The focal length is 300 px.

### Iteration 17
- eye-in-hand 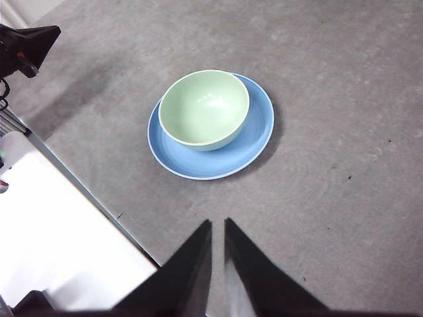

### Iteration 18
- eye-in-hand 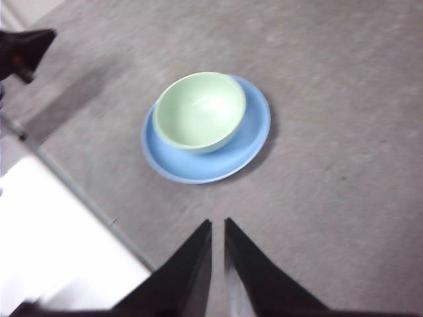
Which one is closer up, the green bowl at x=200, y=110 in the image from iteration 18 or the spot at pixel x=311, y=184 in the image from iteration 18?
the spot at pixel x=311, y=184 in the image from iteration 18
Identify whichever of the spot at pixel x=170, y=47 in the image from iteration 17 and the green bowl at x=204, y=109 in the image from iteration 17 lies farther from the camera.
the spot at pixel x=170, y=47 in the image from iteration 17
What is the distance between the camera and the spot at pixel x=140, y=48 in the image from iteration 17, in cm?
approx. 60.1 centimetres
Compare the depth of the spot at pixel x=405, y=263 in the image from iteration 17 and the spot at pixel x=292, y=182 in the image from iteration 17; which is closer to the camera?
the spot at pixel x=405, y=263 in the image from iteration 17
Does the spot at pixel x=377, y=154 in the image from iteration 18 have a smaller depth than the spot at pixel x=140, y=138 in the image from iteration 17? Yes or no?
yes
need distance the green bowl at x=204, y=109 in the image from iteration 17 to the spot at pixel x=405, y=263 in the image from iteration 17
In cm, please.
approx. 34.2 centimetres
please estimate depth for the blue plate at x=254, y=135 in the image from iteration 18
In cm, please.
approx. 45.3 centimetres
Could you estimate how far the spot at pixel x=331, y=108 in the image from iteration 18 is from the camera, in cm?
approx. 46.5 centimetres
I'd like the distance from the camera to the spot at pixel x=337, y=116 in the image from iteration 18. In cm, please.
approx. 45.7 centimetres
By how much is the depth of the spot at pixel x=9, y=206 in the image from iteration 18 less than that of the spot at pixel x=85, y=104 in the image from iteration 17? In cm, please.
7.5 centimetres
